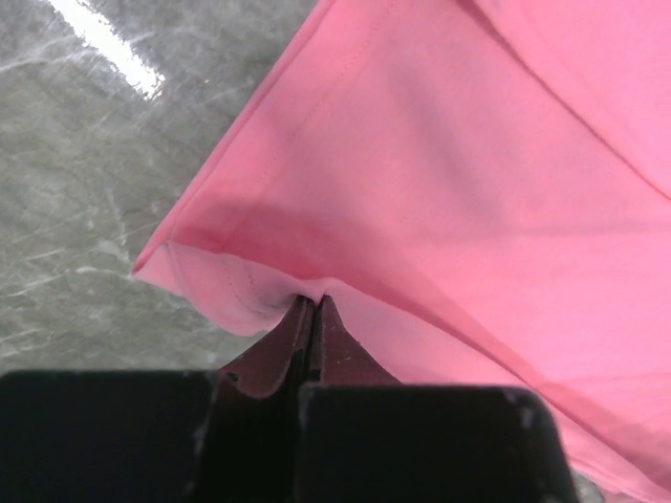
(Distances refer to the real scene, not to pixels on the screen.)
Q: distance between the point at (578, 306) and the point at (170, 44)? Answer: approx. 25.0 cm
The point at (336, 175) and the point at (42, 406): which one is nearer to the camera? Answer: the point at (42, 406)
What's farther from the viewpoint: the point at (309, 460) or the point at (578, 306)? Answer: the point at (578, 306)
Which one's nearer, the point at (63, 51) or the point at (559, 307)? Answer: the point at (63, 51)
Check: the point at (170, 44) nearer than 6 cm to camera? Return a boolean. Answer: false
